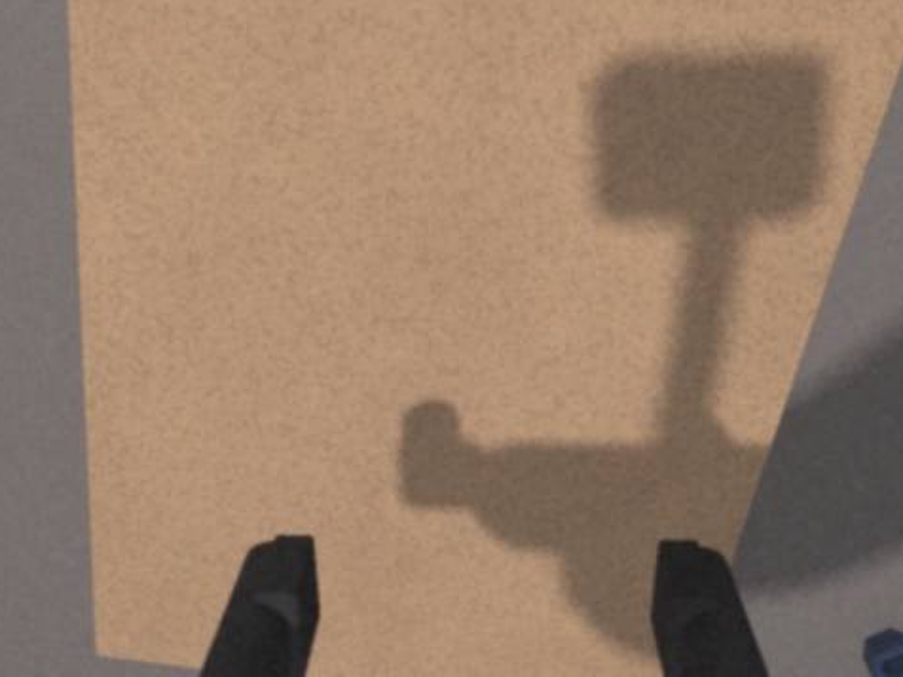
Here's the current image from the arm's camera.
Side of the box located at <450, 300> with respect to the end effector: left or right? The box located at <450, 300>? left.
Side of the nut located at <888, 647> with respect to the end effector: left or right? The nut located at <888, 647>? right.
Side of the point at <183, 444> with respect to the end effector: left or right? The point at <183, 444>? left.
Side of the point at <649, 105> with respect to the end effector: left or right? The point at <649, 105>? right.
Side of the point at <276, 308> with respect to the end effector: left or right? The point at <276, 308>? left.
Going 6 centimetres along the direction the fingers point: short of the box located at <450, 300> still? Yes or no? yes
